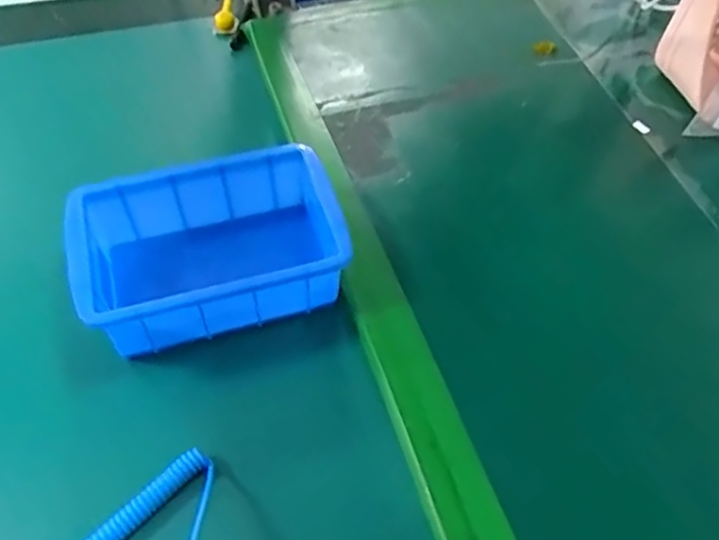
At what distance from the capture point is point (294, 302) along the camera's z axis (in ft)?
1.176

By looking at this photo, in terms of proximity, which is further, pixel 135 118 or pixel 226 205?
pixel 135 118

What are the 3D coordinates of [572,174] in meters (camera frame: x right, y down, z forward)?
(0.178, -0.080, 0.525)

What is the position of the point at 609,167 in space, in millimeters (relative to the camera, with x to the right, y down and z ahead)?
(205, -84, 518)

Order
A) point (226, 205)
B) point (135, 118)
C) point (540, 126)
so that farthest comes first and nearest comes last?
point (135, 118)
point (540, 126)
point (226, 205)

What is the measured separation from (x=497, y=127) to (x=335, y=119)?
14.7 centimetres

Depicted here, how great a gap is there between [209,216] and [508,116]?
0.259 metres

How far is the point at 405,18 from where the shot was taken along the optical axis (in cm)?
55.3

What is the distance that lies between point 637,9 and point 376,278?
368mm

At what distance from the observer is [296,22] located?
507 mm

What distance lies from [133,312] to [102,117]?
0.494m

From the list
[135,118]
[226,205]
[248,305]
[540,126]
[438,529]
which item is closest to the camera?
[438,529]

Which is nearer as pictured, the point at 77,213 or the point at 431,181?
the point at 77,213

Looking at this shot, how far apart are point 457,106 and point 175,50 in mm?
259

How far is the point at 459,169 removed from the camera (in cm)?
51.1

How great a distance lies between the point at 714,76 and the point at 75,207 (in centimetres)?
42.5

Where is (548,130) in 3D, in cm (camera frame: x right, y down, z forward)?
(15.8, -11.6, 52.4)

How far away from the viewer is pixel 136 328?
0.324m

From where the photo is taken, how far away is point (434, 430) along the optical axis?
0.326 m

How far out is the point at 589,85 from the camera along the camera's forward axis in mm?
514

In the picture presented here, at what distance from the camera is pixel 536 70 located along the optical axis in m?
0.507

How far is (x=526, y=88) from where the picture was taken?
51.0cm

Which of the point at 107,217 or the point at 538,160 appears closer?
the point at 107,217
